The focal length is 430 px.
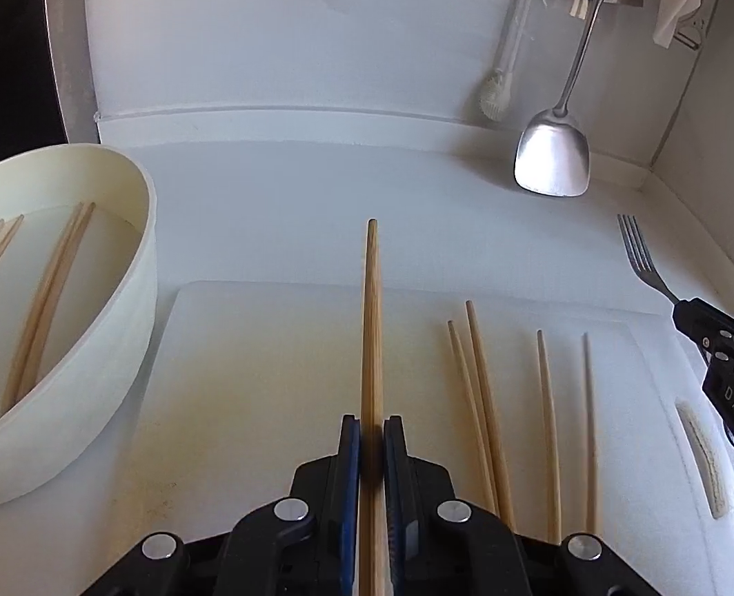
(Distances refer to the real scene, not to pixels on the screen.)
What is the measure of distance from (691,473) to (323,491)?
26.8 cm

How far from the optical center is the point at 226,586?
0.051 m

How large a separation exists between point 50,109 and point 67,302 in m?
0.245

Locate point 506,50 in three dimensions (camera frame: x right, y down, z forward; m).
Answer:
(0.152, -0.277, 0.395)

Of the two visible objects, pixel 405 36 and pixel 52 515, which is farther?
pixel 405 36

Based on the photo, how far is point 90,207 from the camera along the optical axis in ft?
0.938

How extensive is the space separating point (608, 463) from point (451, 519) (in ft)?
0.632

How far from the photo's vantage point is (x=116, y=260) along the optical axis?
257 millimetres

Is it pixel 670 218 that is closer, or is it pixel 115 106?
pixel 115 106

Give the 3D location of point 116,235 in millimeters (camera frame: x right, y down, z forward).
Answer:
(-186, -48, 273)

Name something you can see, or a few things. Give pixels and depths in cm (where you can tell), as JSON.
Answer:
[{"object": "steel spatula", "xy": [552, 162], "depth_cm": 40.5}, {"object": "white cutting board", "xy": [247, 386], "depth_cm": 21.9}, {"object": "wooden chopstick", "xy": [372, 317]}, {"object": "fork", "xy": [639, 262], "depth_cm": 23.7}, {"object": "white bowl", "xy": [123, 344], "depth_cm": 18.2}, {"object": "dish brush", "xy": [498, 96], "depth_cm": 42.0}]

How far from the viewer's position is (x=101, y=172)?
272 millimetres

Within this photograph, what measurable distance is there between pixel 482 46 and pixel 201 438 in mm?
452

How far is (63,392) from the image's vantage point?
5.56 inches

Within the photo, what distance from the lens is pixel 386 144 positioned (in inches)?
18.18

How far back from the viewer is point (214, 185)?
37.0 centimetres

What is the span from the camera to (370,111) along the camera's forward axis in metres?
0.440

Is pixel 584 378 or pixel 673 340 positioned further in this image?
pixel 673 340
